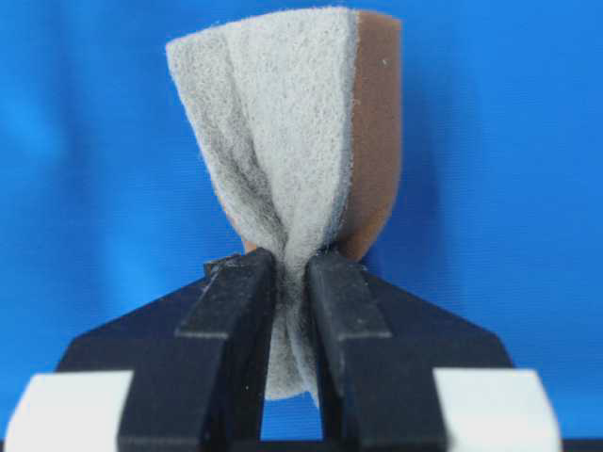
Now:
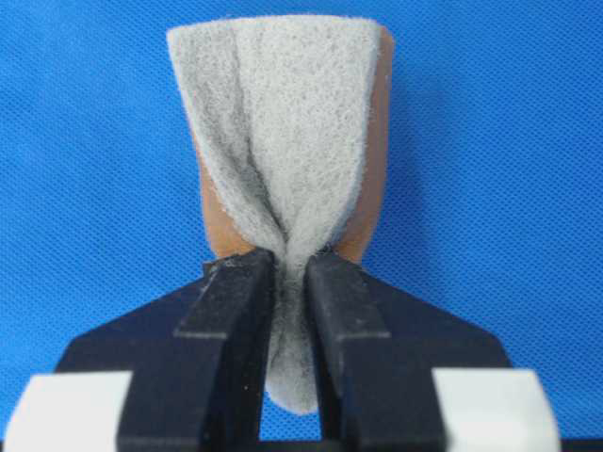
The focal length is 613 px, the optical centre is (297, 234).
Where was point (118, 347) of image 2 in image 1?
on the gripper
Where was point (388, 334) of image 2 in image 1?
on the gripper
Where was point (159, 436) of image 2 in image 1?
on the gripper
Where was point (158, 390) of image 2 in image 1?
on the gripper
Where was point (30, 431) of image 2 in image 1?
on the gripper
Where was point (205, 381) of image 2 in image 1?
on the gripper
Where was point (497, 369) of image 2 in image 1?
on the gripper
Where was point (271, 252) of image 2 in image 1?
moved
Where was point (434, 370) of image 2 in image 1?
on the gripper
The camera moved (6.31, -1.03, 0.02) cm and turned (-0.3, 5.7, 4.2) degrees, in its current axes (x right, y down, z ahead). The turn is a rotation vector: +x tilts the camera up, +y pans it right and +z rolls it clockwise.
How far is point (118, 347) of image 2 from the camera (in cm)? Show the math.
In image 1: it moves with the camera, so can't triangulate
Depth: about 8.2 cm
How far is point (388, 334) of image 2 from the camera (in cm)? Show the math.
In image 1: it moves with the camera, so can't triangulate
Depth: about 8.7 cm
